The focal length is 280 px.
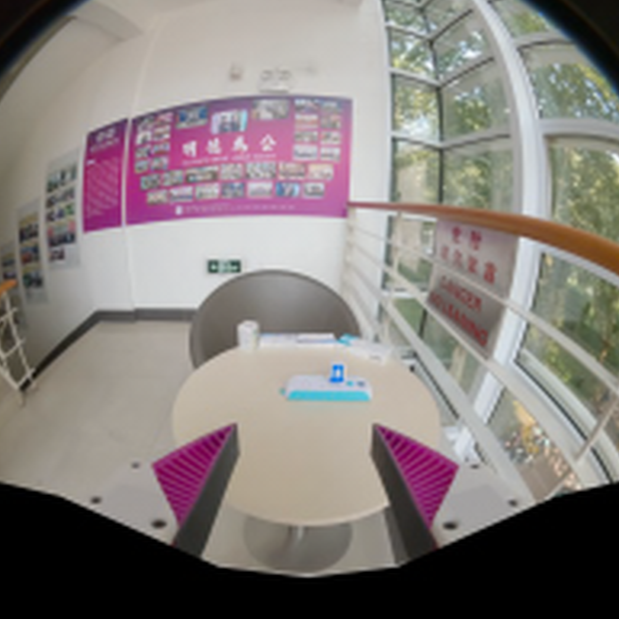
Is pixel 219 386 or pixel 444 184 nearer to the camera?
pixel 219 386

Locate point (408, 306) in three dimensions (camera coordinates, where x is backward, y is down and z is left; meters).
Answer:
(-2.952, -0.044, -1.090)

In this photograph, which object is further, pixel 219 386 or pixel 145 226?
pixel 145 226

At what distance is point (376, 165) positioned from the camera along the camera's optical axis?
2270 mm

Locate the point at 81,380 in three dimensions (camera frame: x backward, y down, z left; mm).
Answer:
(-1659, 549, 1869)

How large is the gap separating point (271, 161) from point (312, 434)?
2.32 metres

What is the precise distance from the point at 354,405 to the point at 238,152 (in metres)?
2.35

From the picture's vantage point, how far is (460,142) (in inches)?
73.98

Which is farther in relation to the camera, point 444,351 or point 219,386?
point 444,351

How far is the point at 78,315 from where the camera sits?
2595mm

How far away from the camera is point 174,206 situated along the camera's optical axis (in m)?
2.30

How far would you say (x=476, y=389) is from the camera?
1.57 meters

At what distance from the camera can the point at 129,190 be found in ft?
7.08

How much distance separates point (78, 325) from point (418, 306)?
399.3 centimetres

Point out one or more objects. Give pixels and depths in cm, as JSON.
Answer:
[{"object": "wooden handrail", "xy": [530, 229], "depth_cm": 38.4}, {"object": "grey chair", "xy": [261, 306], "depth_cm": 144.2}, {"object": "round beige table", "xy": [254, 415], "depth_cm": 54.4}]

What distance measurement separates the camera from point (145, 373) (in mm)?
1892

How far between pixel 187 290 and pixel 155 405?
1.38 metres

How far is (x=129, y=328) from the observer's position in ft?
8.43
